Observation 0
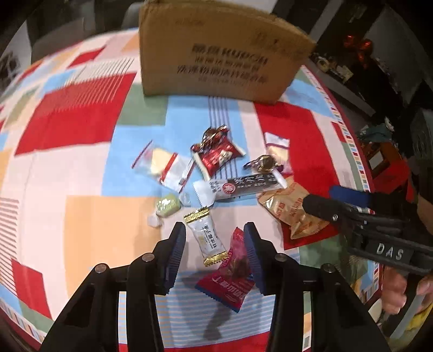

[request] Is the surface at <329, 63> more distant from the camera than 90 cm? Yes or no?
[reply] yes
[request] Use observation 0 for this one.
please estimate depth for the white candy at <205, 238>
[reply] 16.4 cm
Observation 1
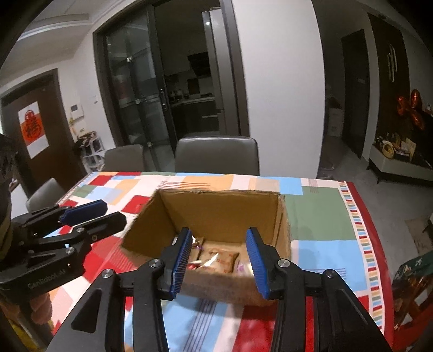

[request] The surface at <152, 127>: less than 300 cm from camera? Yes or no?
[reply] yes
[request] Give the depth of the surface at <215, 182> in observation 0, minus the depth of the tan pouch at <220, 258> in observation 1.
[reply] -11.8 cm
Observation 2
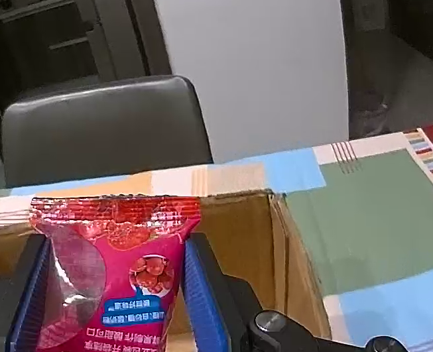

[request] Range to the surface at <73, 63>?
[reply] 319.0 cm
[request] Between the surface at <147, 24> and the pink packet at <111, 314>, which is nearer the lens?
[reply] the pink packet at <111, 314>
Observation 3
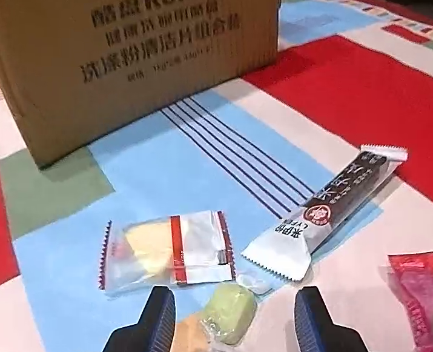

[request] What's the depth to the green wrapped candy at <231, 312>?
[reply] 14.5 cm
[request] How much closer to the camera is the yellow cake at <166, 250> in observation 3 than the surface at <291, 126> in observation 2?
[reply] 127.2 cm
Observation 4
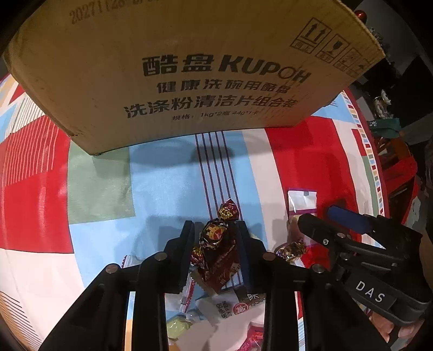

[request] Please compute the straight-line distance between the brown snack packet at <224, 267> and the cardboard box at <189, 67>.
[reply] 13.3 cm
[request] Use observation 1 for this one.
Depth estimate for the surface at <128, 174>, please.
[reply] 74.9 cm
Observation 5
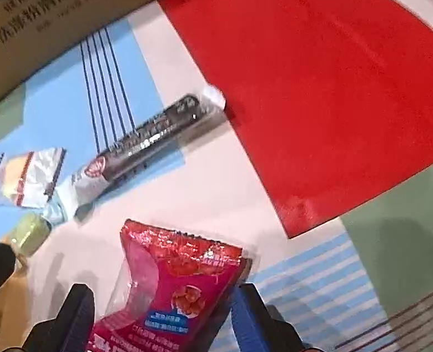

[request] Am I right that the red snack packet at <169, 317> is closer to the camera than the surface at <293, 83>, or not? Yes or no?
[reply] yes
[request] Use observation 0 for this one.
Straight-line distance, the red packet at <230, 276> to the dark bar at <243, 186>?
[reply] 9.5 cm
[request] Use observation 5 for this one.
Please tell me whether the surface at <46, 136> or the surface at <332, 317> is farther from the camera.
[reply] the surface at <46, 136>
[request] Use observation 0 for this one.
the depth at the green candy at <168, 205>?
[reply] 16.4 cm
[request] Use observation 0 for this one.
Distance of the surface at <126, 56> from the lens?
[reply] 26.1 cm
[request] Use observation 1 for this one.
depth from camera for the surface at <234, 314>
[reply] 23.2 cm
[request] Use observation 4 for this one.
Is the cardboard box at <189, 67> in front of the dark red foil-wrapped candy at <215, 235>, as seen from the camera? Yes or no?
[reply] yes
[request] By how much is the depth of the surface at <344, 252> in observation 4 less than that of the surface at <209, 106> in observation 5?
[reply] 9.9 cm
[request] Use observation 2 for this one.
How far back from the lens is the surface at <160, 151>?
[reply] 64.3 cm
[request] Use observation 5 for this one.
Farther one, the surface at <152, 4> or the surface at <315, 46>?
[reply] the surface at <152, 4>
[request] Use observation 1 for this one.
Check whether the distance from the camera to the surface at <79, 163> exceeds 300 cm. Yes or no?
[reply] no
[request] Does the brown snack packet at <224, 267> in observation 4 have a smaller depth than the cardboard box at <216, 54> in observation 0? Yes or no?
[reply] yes
